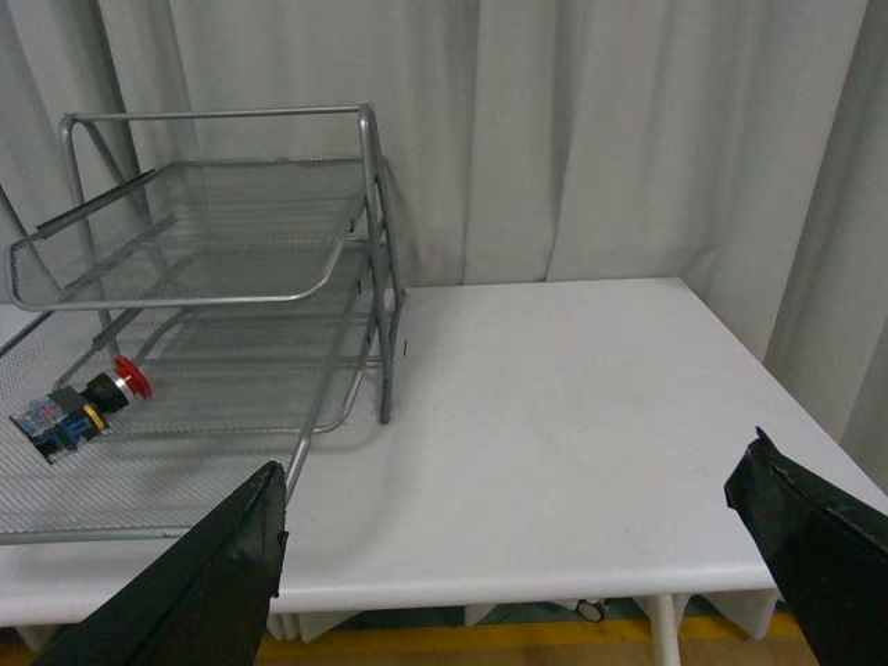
### is the button located at 75,408 left of the jaws
Yep

### Does the TCP fall short of the button located at 75,408 after 50 centimetres along its heading?
Nope

